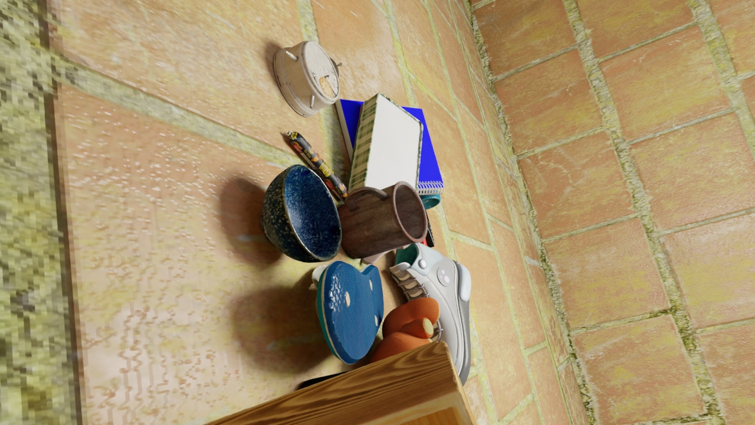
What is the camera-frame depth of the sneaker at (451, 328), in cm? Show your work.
Edges: (396, 250), (470, 363)
Actual span across the line of sight ≈ 22.2 cm
Apparent span = √((470 - 396)² + (363 - 250)²) = 135 px
Focal length ≈ 540 px
Depth = focal length · actual span / apparent span = 540 · 22.2 / 135 = 88.8 cm
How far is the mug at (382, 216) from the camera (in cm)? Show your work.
Edges: (340, 221), (427, 221)
Actual span across the line of sight ≈ 12.4 cm
Apparent span = 427 - 340 = 87 px
Depth = focal length · actual span / apparent span = 540 · 12.4 / 87 = 77.0 cm
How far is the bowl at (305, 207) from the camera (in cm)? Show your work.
Edges: (300, 164), (301, 261)
Actual span across the line of sight ≈ 11.1 cm
Apparent span = √((301 - 300)² + (261 - 164)²) = 97 px
Depth = focal length · actual span / apparent span = 540 · 11.1 / 97 = 61.8 cm
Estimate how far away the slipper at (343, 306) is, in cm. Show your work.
Edges: (340, 260), (354, 364)
Actual span across the line of sight ≈ 13.0 cm
Apparent span = √((354 - 340)² + (364 - 260)²) = 105 px
Depth = focal length · actual span / apparent span = 540 · 13.0 / 105 = 66.9 cm
